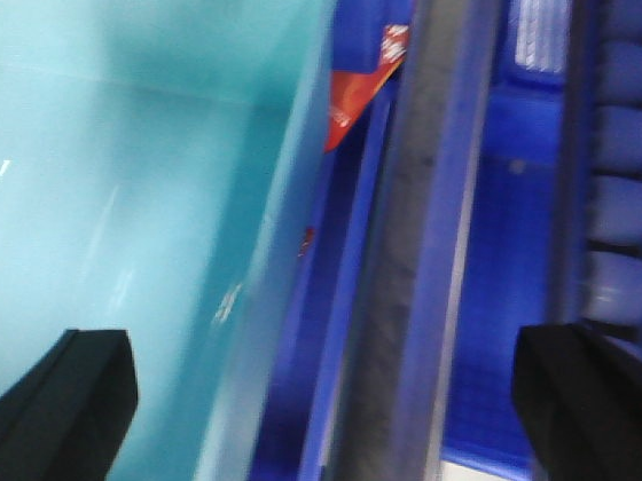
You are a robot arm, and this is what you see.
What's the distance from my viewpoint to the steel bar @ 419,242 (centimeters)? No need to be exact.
24 cm
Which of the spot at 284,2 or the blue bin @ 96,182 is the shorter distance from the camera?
the spot at 284,2
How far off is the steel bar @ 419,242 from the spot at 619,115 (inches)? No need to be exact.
5 in
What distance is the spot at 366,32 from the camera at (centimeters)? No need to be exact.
29 cm
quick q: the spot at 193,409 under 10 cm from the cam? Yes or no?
no
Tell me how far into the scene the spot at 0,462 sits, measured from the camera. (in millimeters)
76 mm
